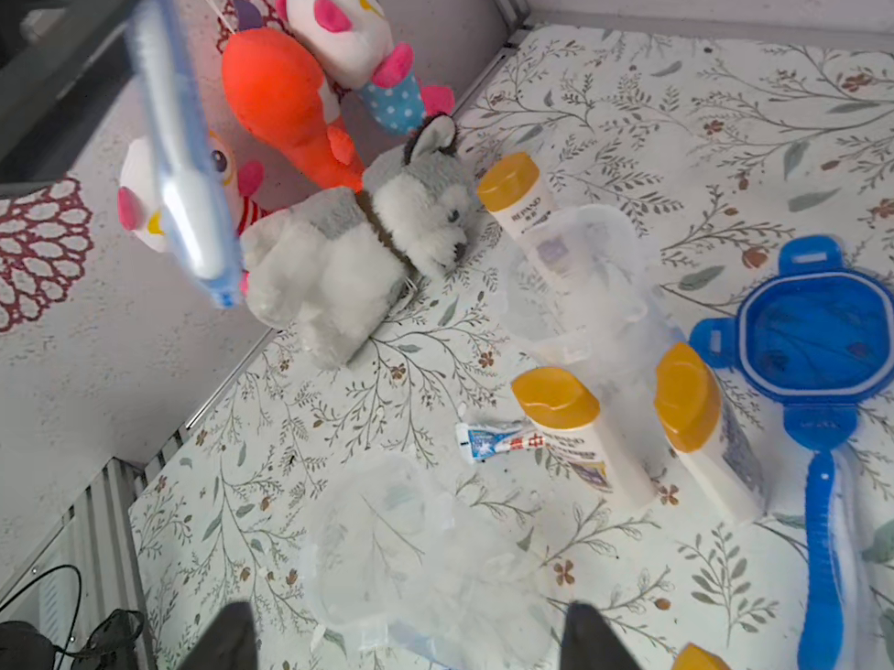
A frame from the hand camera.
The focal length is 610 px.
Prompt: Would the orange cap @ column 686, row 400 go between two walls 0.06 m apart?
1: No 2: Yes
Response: 2

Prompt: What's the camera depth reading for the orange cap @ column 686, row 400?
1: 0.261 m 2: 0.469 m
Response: 1

